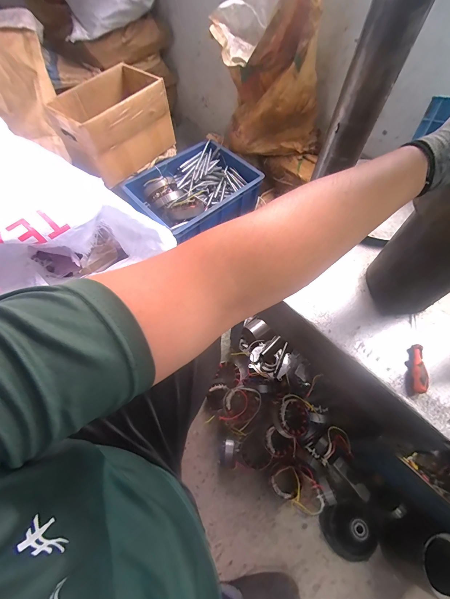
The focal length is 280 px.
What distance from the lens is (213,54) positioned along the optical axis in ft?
4.091

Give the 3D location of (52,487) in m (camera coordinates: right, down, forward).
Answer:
(-0.130, 0.142, 0.210)

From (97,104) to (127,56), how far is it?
0.566m

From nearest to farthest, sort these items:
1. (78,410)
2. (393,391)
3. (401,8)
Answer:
1. (78,410)
2. (401,8)
3. (393,391)

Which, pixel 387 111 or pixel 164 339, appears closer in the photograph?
pixel 164 339

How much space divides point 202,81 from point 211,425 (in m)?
1.551

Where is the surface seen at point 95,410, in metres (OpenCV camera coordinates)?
(-0.089, 0.076, 0.191)

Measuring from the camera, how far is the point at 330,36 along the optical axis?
88.4cm

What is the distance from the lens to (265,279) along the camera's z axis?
0.745 ft

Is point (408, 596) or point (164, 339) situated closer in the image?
point (164, 339)

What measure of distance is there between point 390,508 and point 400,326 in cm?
47.3

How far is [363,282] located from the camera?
561 millimetres

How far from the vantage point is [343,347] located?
490 millimetres

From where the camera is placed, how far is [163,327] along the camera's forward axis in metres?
0.203

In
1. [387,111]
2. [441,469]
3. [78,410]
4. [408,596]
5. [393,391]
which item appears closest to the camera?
[78,410]

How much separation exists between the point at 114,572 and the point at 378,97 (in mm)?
616

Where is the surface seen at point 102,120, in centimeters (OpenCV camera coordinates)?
(-33.8, -49.6, 76.9)

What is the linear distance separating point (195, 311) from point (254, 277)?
0.175 feet

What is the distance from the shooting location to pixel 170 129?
0.960 metres

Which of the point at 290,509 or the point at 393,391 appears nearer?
the point at 393,391

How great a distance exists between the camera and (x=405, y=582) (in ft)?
2.200

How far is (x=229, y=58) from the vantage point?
3.048 ft

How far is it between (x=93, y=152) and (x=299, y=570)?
125.1 centimetres
